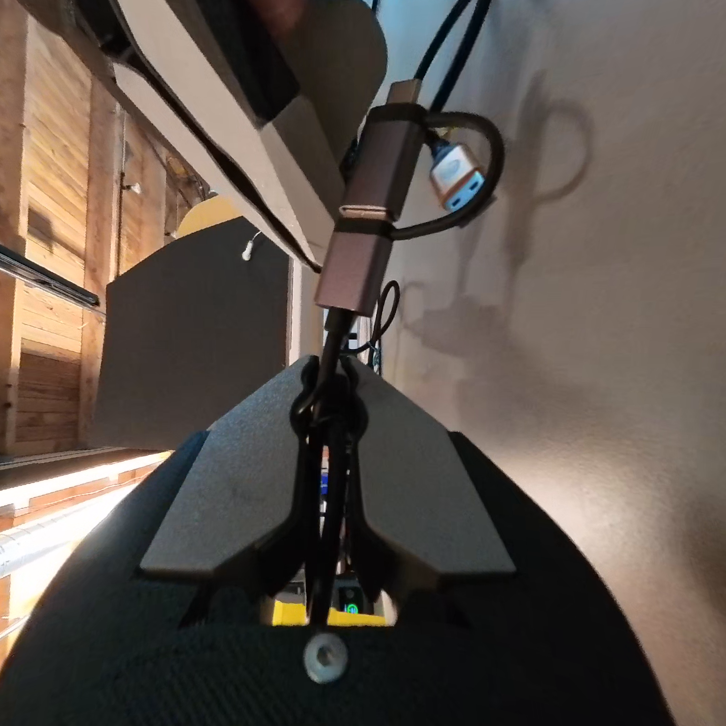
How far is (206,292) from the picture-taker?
47.1 cm

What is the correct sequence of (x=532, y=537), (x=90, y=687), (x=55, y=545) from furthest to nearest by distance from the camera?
(x=55, y=545) > (x=532, y=537) > (x=90, y=687)

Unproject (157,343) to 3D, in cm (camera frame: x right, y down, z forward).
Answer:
(-29.5, -2.4, 51.4)

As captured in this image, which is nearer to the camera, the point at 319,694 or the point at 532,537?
the point at 319,694

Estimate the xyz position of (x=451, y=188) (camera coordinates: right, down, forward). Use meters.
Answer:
(0.024, -0.048, 0.115)

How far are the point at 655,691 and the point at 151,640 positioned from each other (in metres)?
0.070

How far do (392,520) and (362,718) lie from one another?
32mm

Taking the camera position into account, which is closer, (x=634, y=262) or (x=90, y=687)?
(x=90, y=687)

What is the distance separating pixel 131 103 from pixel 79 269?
4.924 metres

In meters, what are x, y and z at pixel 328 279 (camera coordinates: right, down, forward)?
(-0.010, -0.020, 0.098)

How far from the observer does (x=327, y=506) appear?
0.099 m

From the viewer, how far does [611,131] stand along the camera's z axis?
95mm

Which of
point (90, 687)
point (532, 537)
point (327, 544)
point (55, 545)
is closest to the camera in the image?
point (90, 687)

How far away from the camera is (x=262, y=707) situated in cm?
4.1

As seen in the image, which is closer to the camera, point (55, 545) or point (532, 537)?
point (532, 537)

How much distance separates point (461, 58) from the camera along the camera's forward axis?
0.183m

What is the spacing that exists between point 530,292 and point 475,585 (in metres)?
0.093

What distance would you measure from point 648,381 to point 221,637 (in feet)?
0.292

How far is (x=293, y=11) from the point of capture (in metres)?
0.099

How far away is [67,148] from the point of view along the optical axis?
382.5 centimetres

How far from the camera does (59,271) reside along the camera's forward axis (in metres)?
3.571

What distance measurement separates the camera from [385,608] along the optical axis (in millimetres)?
368

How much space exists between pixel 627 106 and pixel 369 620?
16.64 inches
